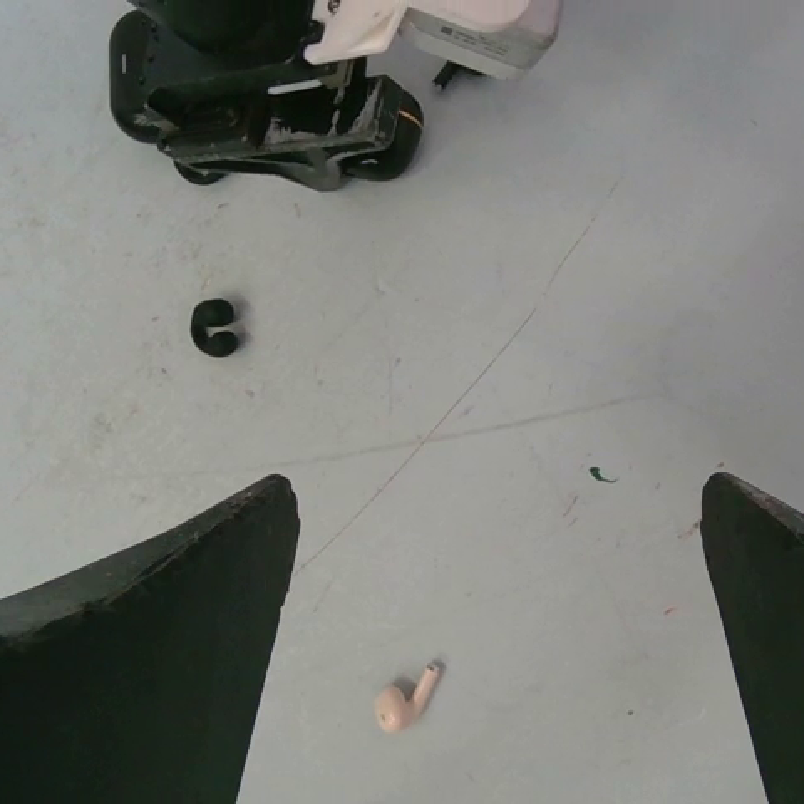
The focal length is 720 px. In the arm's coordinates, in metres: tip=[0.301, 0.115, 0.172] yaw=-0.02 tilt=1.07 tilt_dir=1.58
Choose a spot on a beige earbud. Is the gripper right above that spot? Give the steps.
Beige earbud: at (396, 711)
Going straight down, the gripper lands at: (527, 515)
Error right in the picture ≈ -0.055 m
Error up in the picture ≈ -0.080 m
Picture right, in the arm's axes = (cos(yaw), sin(yaw)) = (cos(-0.02), sin(-0.02)) = (1.000, -0.020)
Picture up, in the arm's axes = (-sin(yaw), cos(yaw)) = (0.020, 1.000)
Move = error right × picture right + error up × picture up = -0.055 × (1.000, -0.020) + (-0.080) × (0.020, 1.000) = (-0.057, -0.079) m
Goal = tip + move = (0.301, 0.115) + (-0.057, -0.079) = (0.244, 0.036) m
Length of the move = √((-0.057)² + (-0.079)²) = 0.097 m
Lined up (within 0.02 m)? 0.097 ≥ 0.02, so no
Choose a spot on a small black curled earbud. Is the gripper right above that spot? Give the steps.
Small black curled earbud: at (213, 314)
Going straight down, the gripper lands at: (527, 515)
Error right in the picture ≈ -0.139 m
Error up in the picture ≈ 0.091 m
Picture right, in the arm's axes = (cos(yaw), sin(yaw)) = (cos(-0.02), sin(-0.02)) = (1.000, -0.020)
Picture up, in the arm's axes = (-sin(yaw), cos(yaw)) = (0.020, 1.000)
Move = error right × picture right + error up × picture up = -0.139 × (1.000, -0.020) + 0.091 × (0.020, 1.000) = (-0.137, 0.094) m
Goal = tip + move = (0.301, 0.115) + (-0.137, 0.094) = (0.164, 0.209) m
Length of the move = √((-0.137)² + 0.094²) = 0.166 m
Lined up (within 0.02 m)? 0.166 ≥ 0.02, so no
